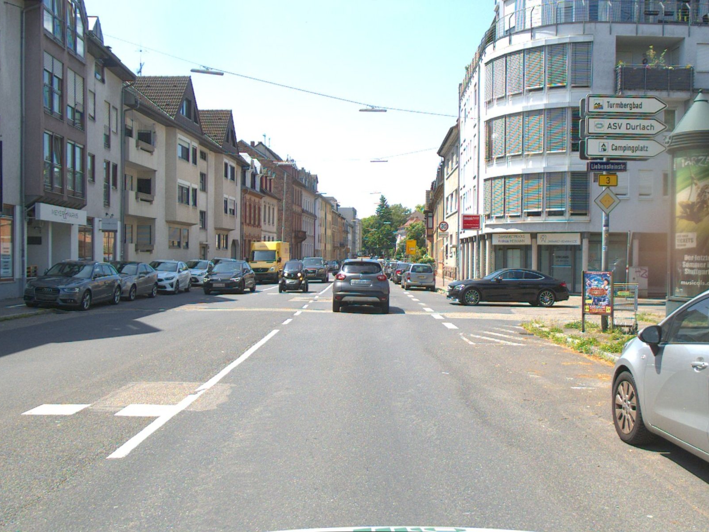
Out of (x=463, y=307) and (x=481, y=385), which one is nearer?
(x=481, y=385)

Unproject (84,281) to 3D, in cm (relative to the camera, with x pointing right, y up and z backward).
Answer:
(-842, -47, -2254)

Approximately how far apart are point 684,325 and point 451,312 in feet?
53.4

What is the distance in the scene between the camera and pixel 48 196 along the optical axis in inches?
1087

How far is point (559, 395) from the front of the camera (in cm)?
840

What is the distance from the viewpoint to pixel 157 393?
26.1ft

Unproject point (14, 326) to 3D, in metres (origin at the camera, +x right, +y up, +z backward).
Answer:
(-7.47, -1.28, -15.94)

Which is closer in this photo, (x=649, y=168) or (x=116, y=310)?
(x=116, y=310)

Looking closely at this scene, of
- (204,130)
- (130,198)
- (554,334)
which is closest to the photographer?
(554,334)

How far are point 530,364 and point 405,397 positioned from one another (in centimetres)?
335

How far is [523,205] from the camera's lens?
109 feet

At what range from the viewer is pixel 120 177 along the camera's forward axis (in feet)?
126

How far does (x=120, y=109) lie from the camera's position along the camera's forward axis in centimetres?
3844

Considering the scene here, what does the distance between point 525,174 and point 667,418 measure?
28.5 metres

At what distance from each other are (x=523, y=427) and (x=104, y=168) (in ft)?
108

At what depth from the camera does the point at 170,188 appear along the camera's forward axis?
46.0m

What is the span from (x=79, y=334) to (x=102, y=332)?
20.7 inches

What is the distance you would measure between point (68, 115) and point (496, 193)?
63.9 ft

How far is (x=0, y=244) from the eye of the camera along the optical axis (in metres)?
25.1

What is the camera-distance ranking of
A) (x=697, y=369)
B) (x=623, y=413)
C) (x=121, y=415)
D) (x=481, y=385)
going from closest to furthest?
(x=697, y=369) → (x=623, y=413) → (x=121, y=415) → (x=481, y=385)

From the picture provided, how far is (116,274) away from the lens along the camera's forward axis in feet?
83.1

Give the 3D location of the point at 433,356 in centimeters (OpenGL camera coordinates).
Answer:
(127, -139, -1149)

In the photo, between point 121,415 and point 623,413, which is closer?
point 623,413
